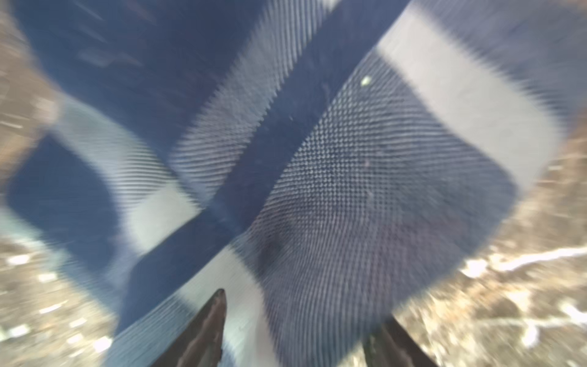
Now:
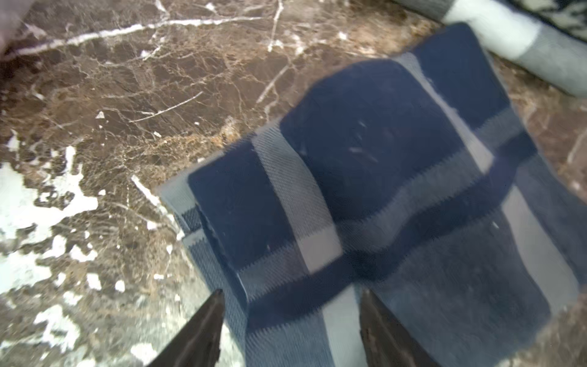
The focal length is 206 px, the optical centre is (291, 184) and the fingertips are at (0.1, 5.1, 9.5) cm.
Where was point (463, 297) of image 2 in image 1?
[366, 212]
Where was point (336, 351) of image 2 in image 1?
[234, 337]
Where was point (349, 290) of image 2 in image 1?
[227, 256]
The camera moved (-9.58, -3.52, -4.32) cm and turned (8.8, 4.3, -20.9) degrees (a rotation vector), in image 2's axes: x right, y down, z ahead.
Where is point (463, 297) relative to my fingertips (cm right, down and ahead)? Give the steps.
In image 1: (366, 212)
Lens distortion: small
Corrected for the turn = (366, 212) rotated by (-8.8, -4.3, 20.9) degrees = (331, 267)
Parallax in x = 331 − 463 = -132 px
Pixels from centre = 331 − 291 = 40 px
Depth = (focal length × move right − pixels from centre × move ahead) / parallax = (206 × (-9.58) − 40 × (-4.32)) / (-132) = (-1973.48 − (-172.8)) / (-132) = -1800.68 / (-132) = 13.6 cm
Right of the camera ≈ 11.5 cm
Down from the camera ≈ 7.0 cm
Offset = (right, down, depth) − fingertips = (11.5, 7.0, 13.6) − (0.1, 5.1, 9.5) = (11.4, 1.9, 4.1) cm
Between the fingers? no
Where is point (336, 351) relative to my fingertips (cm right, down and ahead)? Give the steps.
In image 1: (234, 337)
Lens distortion: small
Corrected for the turn = (234, 337) rotated by (-8.8, -4.3, 20.9) degrees = (142, 358)
Parallax in x = 142 − 336 = -194 px
Pixels from centre = 142 − 291 = -149 px
Depth = (focal length × move right − pixels from centre × move ahead) / parallax = (206 × (-9.58) − (-149) × (-4.32)) / (-194) = (-1973.48 − 643.68) / (-194) = -2617.16 / (-194) = 13.5 cm
Right of the camera ≈ 3.0 cm
Down from the camera ≈ 10.2 cm
Offset = (right, down, depth) − fingertips = (3.0, 10.2, 13.5) − (0.1, 5.1, 9.5) = (2.9, 5.1, 4.0) cm
Between the fingers? no
